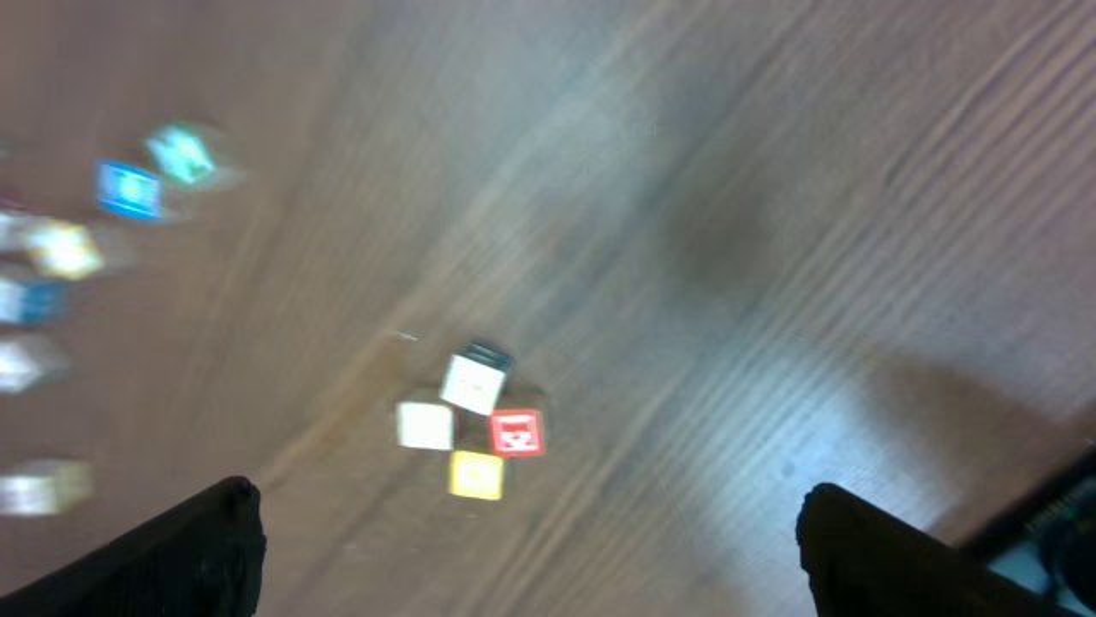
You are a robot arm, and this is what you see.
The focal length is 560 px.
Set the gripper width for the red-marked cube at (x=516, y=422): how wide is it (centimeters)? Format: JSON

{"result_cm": 3.1}

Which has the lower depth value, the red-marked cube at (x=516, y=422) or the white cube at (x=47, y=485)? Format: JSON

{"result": "red-marked cube"}

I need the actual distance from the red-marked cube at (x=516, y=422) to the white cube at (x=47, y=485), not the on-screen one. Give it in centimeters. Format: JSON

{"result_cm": 37.5}

